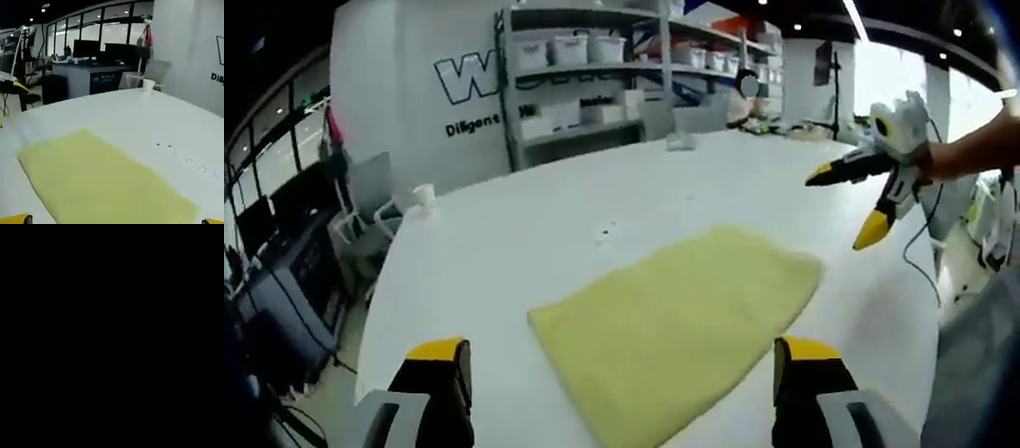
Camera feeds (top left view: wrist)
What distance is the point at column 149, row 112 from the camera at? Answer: 0.664 m
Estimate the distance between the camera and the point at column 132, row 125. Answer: 0.533 m
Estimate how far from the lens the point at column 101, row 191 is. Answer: 0.256 m
